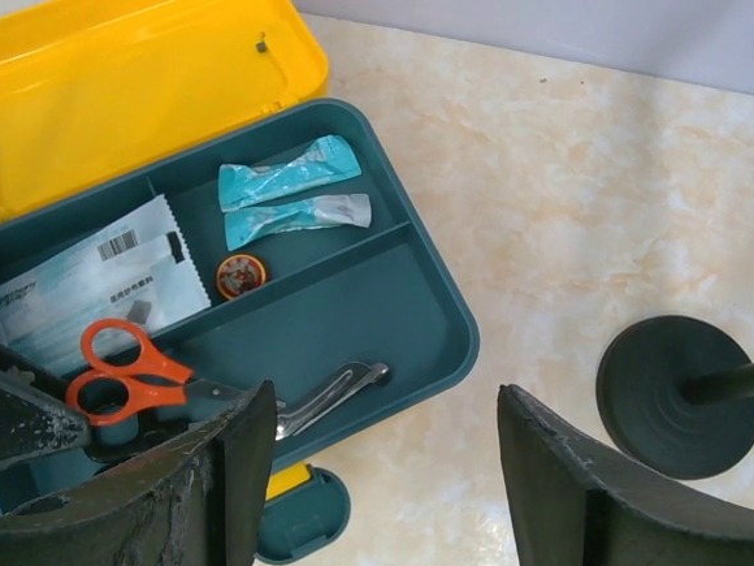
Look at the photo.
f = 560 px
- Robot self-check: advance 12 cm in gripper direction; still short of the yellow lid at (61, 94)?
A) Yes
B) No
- A)
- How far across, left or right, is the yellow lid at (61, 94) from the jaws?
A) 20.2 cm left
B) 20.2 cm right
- A)
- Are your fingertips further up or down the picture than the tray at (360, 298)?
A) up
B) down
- B)
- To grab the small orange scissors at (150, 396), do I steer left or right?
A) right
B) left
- B)
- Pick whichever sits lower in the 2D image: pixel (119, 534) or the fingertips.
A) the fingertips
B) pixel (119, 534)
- B)
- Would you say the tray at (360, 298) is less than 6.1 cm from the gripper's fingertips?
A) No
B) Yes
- A)
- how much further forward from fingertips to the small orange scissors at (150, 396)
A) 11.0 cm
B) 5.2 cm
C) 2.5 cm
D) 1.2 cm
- B)
